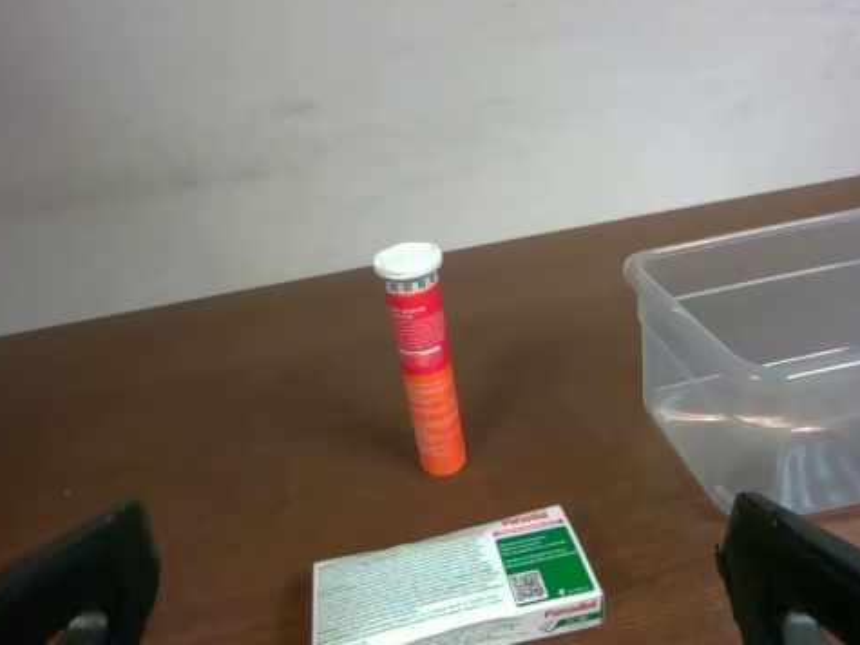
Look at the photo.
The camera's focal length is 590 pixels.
Want to know: the white cap or the white-and-green box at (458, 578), nearer the gripper tips? -> white-and-green box
